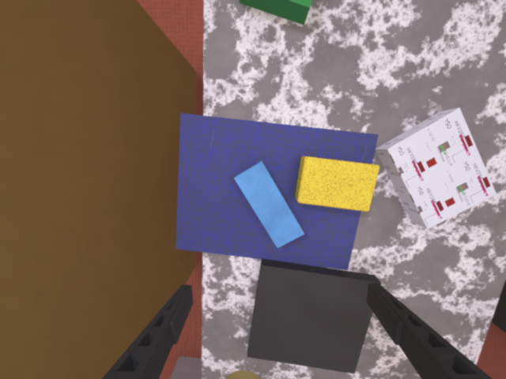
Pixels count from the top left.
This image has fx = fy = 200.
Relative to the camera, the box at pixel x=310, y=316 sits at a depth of 14.7 inches.
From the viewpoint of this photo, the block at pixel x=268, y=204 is 12.7 inches away.
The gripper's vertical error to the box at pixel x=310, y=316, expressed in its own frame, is 9.0 inches down.
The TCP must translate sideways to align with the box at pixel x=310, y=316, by 3.4 inches to the right.
